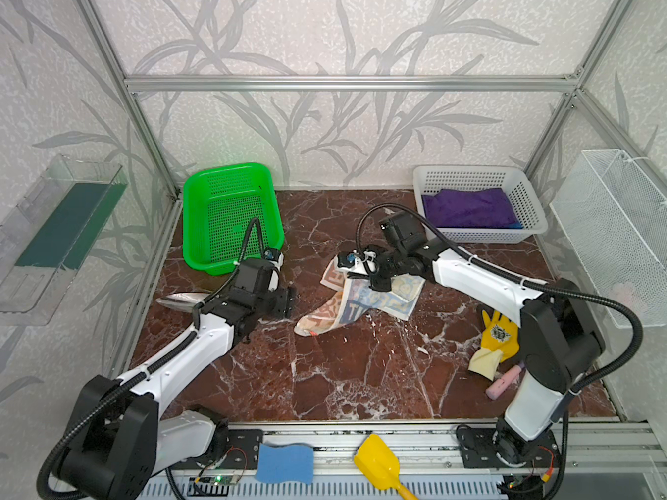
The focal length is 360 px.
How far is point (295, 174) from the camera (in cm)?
124.0
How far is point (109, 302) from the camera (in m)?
0.938
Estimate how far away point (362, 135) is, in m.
1.129
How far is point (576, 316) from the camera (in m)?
0.489
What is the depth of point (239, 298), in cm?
67.3
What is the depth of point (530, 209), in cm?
108.0
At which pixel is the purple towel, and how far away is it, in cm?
(487, 206), 115.2 cm
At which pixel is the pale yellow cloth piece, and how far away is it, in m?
(485, 362), 0.846 m
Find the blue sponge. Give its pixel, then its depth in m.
(277, 461), 0.713 m
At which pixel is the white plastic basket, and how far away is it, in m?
(512, 178), 1.171 m
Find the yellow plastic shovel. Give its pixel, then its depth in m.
(376, 460), 0.729 m
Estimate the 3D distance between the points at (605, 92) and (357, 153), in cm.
66.7
